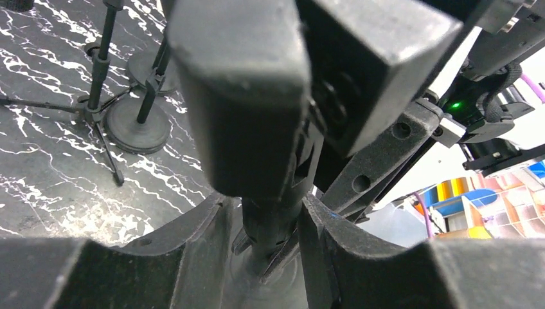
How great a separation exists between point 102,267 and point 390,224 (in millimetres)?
913

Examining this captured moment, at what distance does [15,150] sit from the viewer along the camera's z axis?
0.391 meters

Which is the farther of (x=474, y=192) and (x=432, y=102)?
(x=474, y=192)

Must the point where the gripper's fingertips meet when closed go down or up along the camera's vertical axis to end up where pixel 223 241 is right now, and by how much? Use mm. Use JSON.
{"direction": "down", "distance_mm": 18}

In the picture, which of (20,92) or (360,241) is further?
(20,92)

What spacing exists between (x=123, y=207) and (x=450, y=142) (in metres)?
0.448

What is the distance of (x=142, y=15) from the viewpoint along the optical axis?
0.654 meters

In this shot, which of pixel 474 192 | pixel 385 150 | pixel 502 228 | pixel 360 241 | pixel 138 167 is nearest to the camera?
pixel 360 241

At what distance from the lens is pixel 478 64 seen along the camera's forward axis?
0.167 metres

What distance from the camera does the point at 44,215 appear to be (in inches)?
14.81

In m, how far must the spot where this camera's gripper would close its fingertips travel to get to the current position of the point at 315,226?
0.063

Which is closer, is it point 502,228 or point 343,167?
point 343,167

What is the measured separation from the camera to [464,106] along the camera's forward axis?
0.217 metres

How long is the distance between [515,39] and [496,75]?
1.89 inches

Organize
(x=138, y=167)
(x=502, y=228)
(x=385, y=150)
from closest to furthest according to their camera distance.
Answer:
(x=385, y=150), (x=138, y=167), (x=502, y=228)

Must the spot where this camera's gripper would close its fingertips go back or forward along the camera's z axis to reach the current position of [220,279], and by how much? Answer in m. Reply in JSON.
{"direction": "back", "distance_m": 0.040}

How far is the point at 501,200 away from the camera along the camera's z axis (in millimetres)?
2275

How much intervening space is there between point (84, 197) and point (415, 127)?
0.454 m

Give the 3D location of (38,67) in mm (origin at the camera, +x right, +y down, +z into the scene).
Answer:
(-386, -150, 462)

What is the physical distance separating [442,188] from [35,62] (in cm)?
309.8

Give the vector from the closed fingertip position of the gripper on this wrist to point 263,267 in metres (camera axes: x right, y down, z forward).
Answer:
(0.000, 0.049, 0.018)

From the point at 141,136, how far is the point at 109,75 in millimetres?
145

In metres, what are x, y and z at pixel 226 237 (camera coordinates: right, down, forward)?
(-0.018, 0.036, 0.125)

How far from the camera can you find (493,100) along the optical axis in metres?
0.214

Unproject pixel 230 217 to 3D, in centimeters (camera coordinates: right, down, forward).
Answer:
(-1.8, 3.0, 13.9)

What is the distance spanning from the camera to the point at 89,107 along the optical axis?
1.405 feet

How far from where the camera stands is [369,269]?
0.153ft
